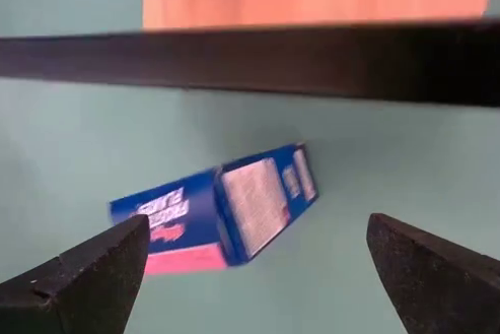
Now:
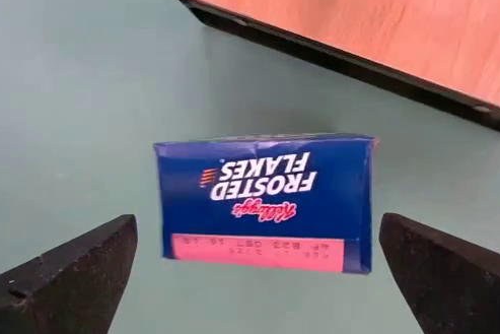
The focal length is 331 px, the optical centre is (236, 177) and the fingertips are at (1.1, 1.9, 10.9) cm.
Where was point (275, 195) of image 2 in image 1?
[169, 221]
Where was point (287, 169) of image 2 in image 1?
[172, 202]
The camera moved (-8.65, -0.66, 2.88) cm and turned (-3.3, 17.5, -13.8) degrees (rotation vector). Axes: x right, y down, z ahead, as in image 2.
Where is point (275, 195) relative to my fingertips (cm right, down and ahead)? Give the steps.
In image 1: (169, 221)
Lens distortion: small
With the camera's turn undone = (169, 221) rotated by (3.3, -17.5, 13.8) degrees = (47, 174)
Disparity in x = 47 − 275 = -228 px
Pixels from centre = 47 − 236 = -189 px
Depth = (focal length × move right − pixels from centre × move ahead) ÷ disparity = (331 × (-8.65) − (-189) × 2.88) ÷ (-228) = (-2863.15 − (-544.32)) ÷ (-228) = -2318.83 ÷ (-228) = 10.2 cm
Right of the camera = (x − centre x) × depth ÷ focal length = (275 − 236) × 10.2 ÷ 331 = 1.2 cm
Down from the camera = (y − centre y) × depth ÷ focal length = (195 − 177) × 10.2 ÷ 331 = 0.6 cm
From the fingertips = (right, down, depth) − fingertips = (1.2, 0.6, 10.2) − (1.1, 1.9, 10.9) = (0.1, -1.3, -0.7) cm
Is that point where the fingertips would close? maybe
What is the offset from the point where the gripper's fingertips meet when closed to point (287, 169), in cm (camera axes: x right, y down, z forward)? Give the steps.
In image 1: (172, 202)
Lens distortion: small
With the camera's turn undone = (172, 202) rotated by (3.3, -17.5, 13.8) degrees = (55, 154)
Disparity in x = 55 − 287 = -232 px
Pixels from centre = 55 − 236 = -181 px
Depth = (focal length × move right − pixels from centre × move ahead) ÷ disparity = (331 × (-8.65) − (-181) × 2.88) ÷ (-232) = (-2863.15 − (-521.28)) ÷ (-232) = -2341.87 ÷ (-232) = 10.1 cm
Right of the camera = (x − centre x) × depth ÷ focal length = (287 − 236) × 10.1 ÷ 331 = 1.6 cm
Down from the camera = (y − centre y) × depth ÷ focal length = (169 − 177) × 10.1 ÷ 331 = -0.2 cm
From the fingertips = (right, down, depth) − fingertips = (1.6, -0.2, 10.1) − (1.1, 1.9, 10.9) = (0.5, -2.1, -0.8) cm
Is that point where the fingertips would close? no
